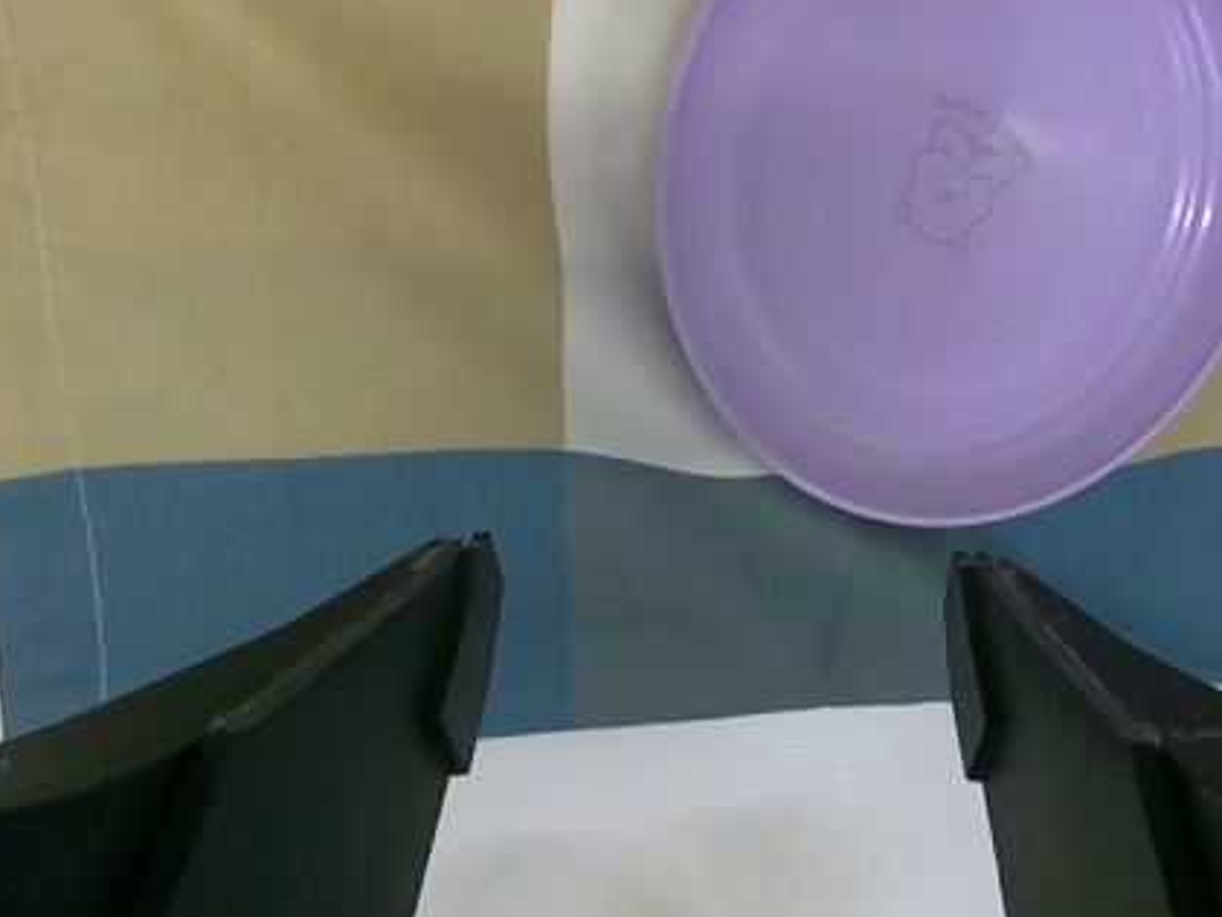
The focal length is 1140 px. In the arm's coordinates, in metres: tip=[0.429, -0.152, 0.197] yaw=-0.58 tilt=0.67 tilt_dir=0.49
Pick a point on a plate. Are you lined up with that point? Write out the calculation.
Plate: at (970, 161)
Where the gripper would land if lowered vertically: (513, 320)
Gap right in the image ~ 0.135 m
Gap up in the image ~ 0.039 m
Image right, in the arm's axes = (cos(yaw), sin(yaw)) = (cos(-0.58), sin(-0.58)) = (0.836, -0.548)
Image up, in the arm's axes = (-sin(yaw), cos(yaw)) = (0.548, 0.836)
Move = gap right * image right + gap up * image up = 0.135 * (0.836, -0.548) + 0.039 * (0.548, 0.836) = (0.134, -0.041) m
New position = tip + move = (0.429, -0.152) + (0.134, -0.041) = (0.563, -0.193) m
Distance to move = sqrt(0.134**2 + (-0.041)**2) = 0.140 m
Lined up (within 0.02 m)? 0.140 >= 0.02, so no
